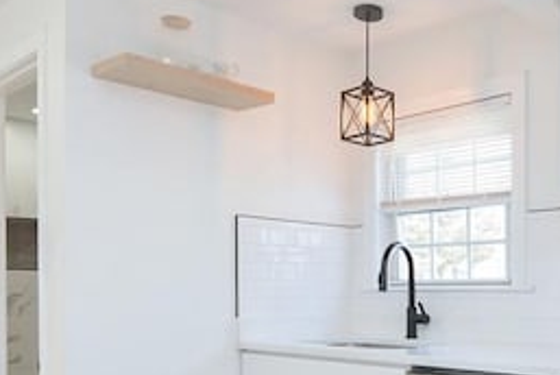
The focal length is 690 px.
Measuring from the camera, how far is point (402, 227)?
3481 millimetres

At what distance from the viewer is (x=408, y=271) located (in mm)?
3287

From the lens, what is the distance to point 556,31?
9.23 feet

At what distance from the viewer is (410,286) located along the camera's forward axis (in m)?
3.10

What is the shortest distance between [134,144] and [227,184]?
447 millimetres

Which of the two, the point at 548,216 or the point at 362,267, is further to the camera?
the point at 362,267

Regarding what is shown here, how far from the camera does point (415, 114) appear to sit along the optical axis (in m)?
3.39

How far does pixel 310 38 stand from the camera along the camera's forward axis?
3.53 m

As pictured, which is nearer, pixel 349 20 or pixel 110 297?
pixel 110 297

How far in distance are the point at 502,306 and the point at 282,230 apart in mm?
1104

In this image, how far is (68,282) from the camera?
2.70 meters

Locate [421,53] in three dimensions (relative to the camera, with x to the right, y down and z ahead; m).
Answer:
(0.69, -0.64, 3.40)

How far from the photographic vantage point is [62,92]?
2.83 m

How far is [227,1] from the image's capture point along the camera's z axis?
319 cm

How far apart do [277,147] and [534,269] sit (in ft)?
4.40

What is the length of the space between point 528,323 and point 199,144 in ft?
5.21

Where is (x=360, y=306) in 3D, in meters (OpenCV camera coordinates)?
(0.41, 0.61, 3.54)

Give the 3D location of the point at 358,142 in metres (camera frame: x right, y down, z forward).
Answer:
(0.36, -0.20, 3.16)

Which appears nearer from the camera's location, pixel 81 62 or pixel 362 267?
pixel 81 62

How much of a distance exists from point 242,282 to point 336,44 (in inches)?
51.2

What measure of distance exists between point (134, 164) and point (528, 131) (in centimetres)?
161
